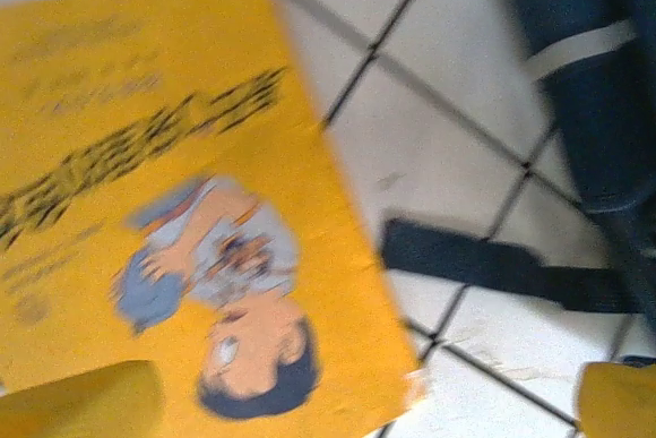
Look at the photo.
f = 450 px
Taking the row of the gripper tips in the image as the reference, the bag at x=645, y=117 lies above it.
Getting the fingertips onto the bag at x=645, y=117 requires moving 12.6 centimeters to the right, 2.5 centimeters up and 13.2 centimeters forward.
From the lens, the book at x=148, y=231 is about 17.0 centimeters away.
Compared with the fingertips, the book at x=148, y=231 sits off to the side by 8.3 centimeters to the left.
